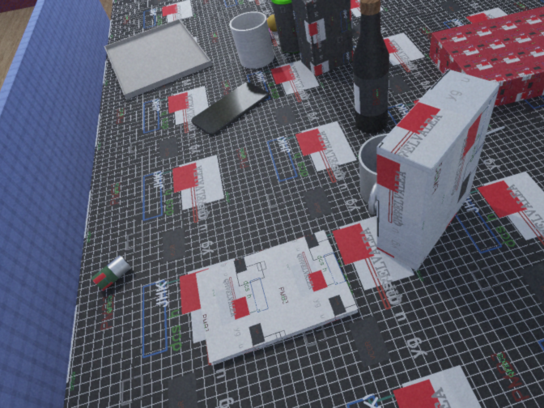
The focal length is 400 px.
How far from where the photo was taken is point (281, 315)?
533mm

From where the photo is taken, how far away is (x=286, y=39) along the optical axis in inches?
36.33

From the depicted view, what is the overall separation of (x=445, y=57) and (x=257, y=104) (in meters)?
0.387

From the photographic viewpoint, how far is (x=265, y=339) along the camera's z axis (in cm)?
51.7

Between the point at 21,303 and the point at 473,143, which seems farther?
the point at 21,303

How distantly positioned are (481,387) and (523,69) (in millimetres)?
550

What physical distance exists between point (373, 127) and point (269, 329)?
40.5 cm

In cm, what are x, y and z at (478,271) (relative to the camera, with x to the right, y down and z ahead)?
(27.9, 9.2, 52.2)

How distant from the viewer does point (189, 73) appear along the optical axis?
972 millimetres

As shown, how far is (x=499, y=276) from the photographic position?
1.680 feet

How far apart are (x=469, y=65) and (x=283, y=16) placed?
0.407 m

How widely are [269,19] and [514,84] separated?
23.34 inches

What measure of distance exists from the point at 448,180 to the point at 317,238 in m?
0.212

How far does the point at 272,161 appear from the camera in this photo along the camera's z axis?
73.5 centimetres

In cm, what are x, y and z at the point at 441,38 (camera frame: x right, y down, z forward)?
(34.2, -33.3, 78.5)

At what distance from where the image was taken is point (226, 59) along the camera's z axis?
38.89 inches

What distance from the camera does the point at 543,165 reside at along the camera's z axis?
1.994 feet

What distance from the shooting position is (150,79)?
985 mm

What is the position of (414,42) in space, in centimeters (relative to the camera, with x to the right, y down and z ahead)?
(32.4, -36.5, 88.8)
